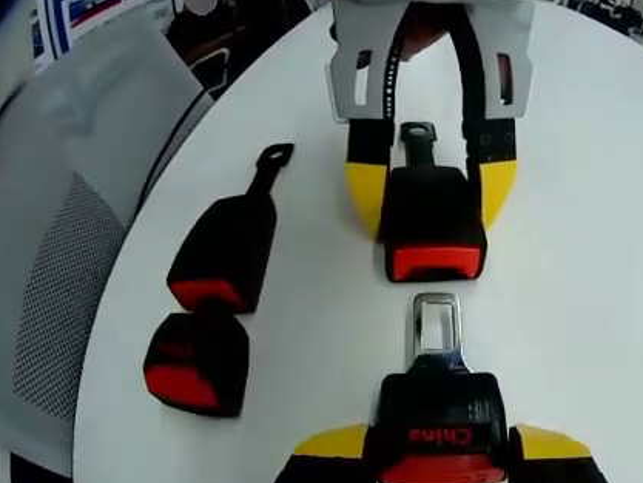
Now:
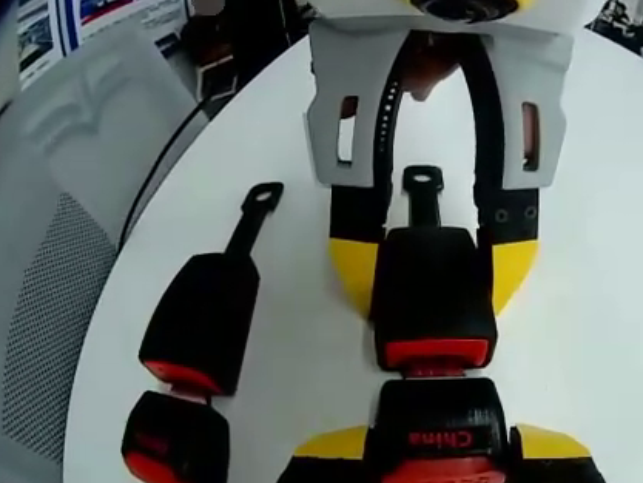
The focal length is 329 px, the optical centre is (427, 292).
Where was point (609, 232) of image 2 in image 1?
[590, 177]
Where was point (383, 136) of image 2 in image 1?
[390, 81]
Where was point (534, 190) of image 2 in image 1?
[510, 120]
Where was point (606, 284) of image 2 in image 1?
[588, 217]
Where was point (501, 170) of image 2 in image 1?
[484, 105]
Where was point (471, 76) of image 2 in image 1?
[456, 38]
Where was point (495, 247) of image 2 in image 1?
[482, 166]
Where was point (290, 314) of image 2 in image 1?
[306, 243]
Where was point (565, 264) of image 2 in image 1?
[549, 200]
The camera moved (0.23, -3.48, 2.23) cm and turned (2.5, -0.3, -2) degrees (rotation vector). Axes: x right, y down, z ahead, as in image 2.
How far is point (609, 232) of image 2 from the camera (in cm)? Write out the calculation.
Same point in image 1: (590, 177)
Lens distortion: too large to triangulate
Estimated depth: about 21.5 cm
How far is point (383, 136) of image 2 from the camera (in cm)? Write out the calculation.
Same point in image 1: (390, 81)
Lens distortion: too large to triangulate
Estimated depth: about 10.9 cm
